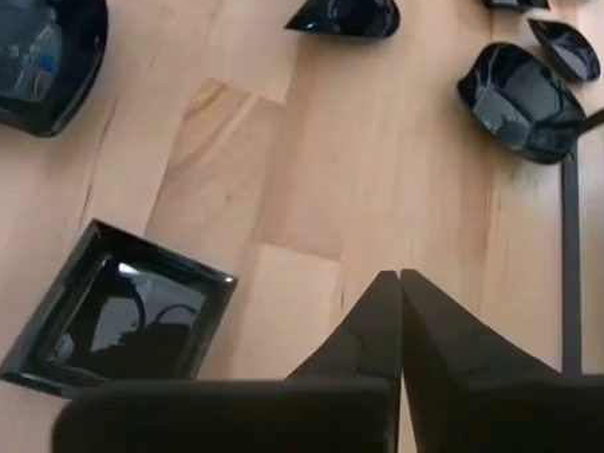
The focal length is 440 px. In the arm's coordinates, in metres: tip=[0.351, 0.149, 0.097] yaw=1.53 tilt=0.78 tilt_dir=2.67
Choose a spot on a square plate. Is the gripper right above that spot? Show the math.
Square plate: pixel (121, 320)
Spot straight below the gripper: (291, 327)
Gap right in the image ≈ -0.072 m
Gap up in the image ≈ -0.001 m
Image right, in the arm's axes = (cos(yaw), sin(yaw)) = (cos(1.53), sin(1.53)) = (0.041, 0.999)
Image up, in the arm's axes = (-sin(yaw), cos(yaw)) = (-0.999, 0.041)
Move = gap right * image right + gap up * image up = -0.072 * (0.041, 0.999) + (-0.001) * (-0.999, 0.041) = (-0.002, -0.072) m
New position = tip + move = (0.351, 0.149) + (-0.002, -0.072) = (0.349, 0.077) m
Length of the move = sqrt((-0.002)^2 + (-0.072)^2) = 0.072 m
Lined up (within 0.02 m)? 0.072 >= 0.02, so no
